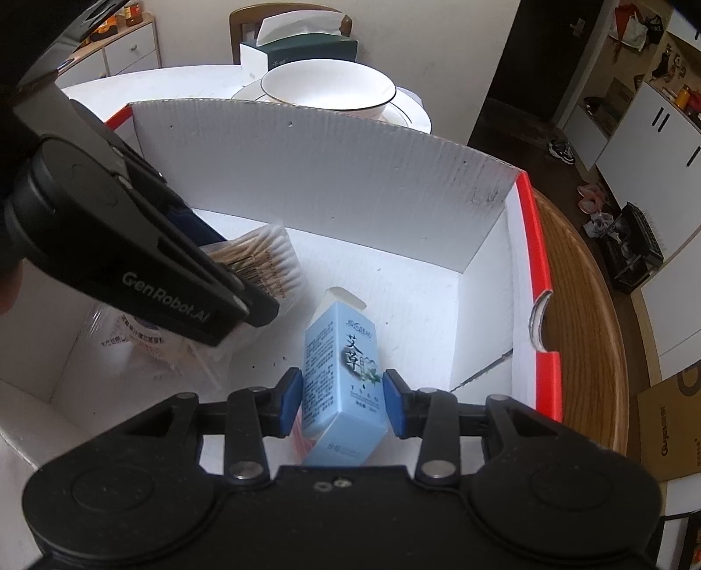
So how far is the spot at pixel (x=308, y=222) from the spot at pixel (x=175, y=239), in mm?
154
Which is the more faraway one, the spot at pixel (x=596, y=138) or the spot at pixel (x=308, y=222)?
spot at pixel (x=596, y=138)
need distance the spot at pixel (x=596, y=138) to the spot at pixel (x=293, y=297)
Give it in mm.
2605
Which lies at the greater depth: the spot at pixel (x=158, y=236) or the spot at pixel (x=293, y=297)?
spot at pixel (x=293, y=297)
What depth does the camera see the spot at pixel (x=150, y=240) at, in mm?
75
